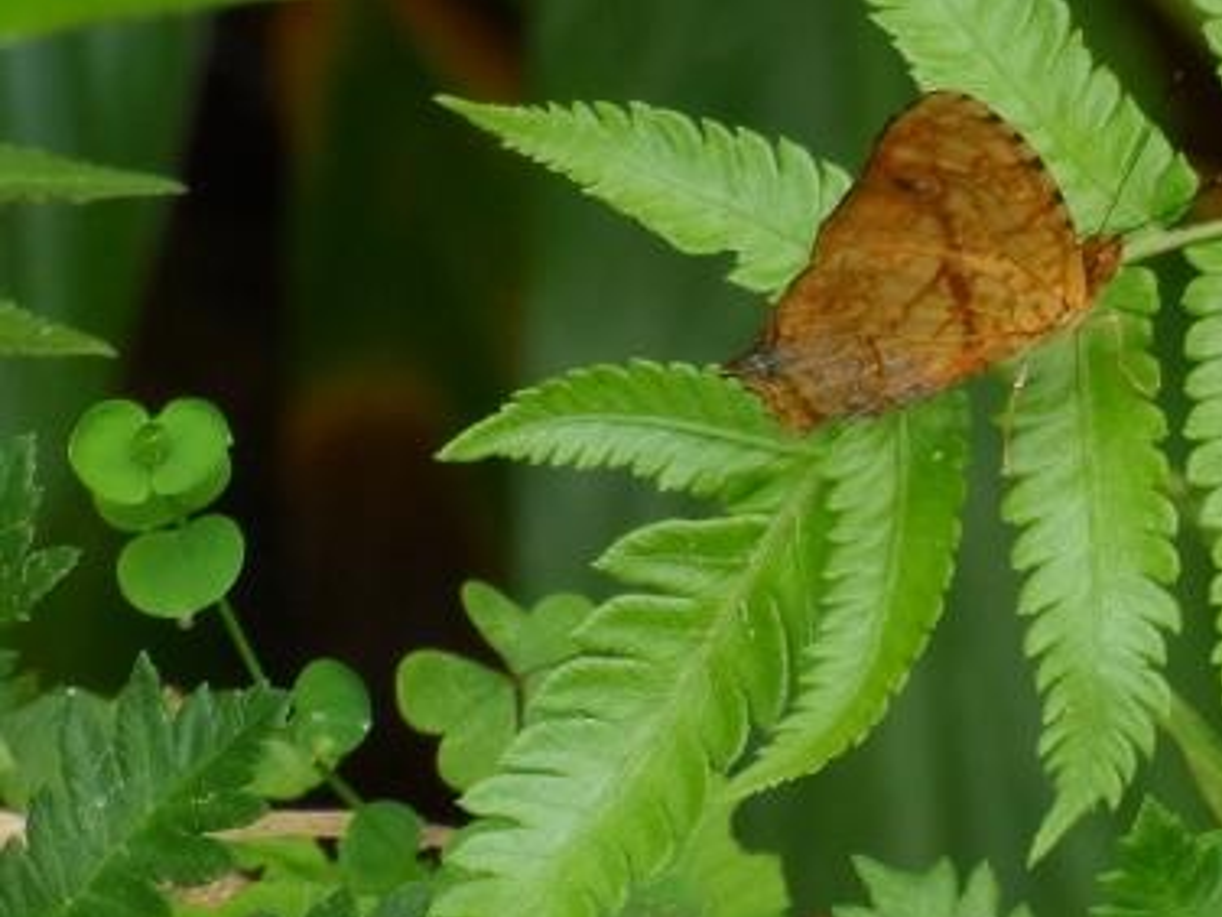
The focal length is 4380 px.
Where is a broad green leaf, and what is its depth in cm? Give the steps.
Position in the image: (1096, 547)
Opposite edges: (1057, 840), (1129, 268)
Size in pixels = sqrt((1129 - 1057)^2 + (840 - 268)^2) = 577 px
Real size ≈ 4.8 cm
Distance = focal length * real size / size in pixels = 4380 * 4.8 / 577 = 36.4 cm
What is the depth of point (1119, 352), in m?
0.373
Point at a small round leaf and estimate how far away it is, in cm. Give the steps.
Position in the image: (180, 567)
Opposite edges: (125, 593), (242, 541)
Size in pixels = sqrt((242 - 125)^2 + (593 - 541)^2) = 128 px
Real size ≈ 1.1 cm
Distance = focal length * real size / size in pixels = 4380 * 1.1 / 128 = 37.6 cm
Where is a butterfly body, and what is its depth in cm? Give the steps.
Position in the image: (927, 271)
Opposite edges: (768, 408), (1044, 170)
Size in pixels = sqrt((1044 - 768)^2 + (408 - 170)^2) = 364 px
Real size ≈ 3.1 cm
Distance = focal length * real size / size in pixels = 4380 * 3.1 / 364 = 37.3 cm
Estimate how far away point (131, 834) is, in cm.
32.4
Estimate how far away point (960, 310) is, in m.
0.370
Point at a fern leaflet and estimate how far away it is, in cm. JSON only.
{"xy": [609, 772], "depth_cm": 34.3}
